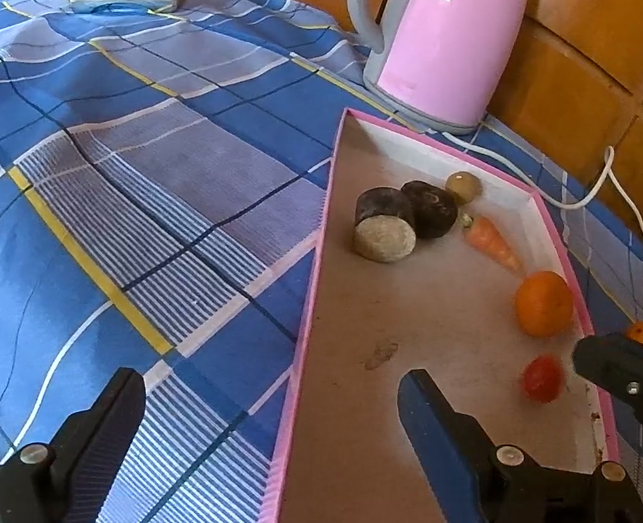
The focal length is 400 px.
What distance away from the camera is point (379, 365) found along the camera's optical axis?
183 millimetres

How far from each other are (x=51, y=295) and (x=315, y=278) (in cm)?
12.4

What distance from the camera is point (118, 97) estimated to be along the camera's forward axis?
273 mm

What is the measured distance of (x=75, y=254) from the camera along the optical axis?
0.167 m

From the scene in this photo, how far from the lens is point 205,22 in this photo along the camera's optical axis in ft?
1.435

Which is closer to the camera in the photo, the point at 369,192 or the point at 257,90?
the point at 369,192

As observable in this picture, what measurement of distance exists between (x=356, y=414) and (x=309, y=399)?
0.022 m

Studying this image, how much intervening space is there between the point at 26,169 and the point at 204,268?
5.33 inches

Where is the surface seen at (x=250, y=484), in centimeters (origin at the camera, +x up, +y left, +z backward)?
(-8.6, 2.5, -13.3)

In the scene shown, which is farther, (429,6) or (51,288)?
(429,6)

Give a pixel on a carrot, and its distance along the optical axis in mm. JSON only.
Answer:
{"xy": [491, 238], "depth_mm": 261}

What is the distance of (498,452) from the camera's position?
2.94 inches

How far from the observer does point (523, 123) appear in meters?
0.498

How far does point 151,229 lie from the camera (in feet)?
0.640

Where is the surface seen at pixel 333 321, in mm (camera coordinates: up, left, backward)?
(-29, -6, -191)

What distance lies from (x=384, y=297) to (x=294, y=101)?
21.7cm

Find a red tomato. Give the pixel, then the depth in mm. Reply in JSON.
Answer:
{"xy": [543, 378], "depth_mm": 181}

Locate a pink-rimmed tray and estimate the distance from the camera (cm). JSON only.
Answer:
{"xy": [306, 332], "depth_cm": 14.8}

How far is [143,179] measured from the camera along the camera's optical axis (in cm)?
21.7

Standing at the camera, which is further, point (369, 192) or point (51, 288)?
point (369, 192)
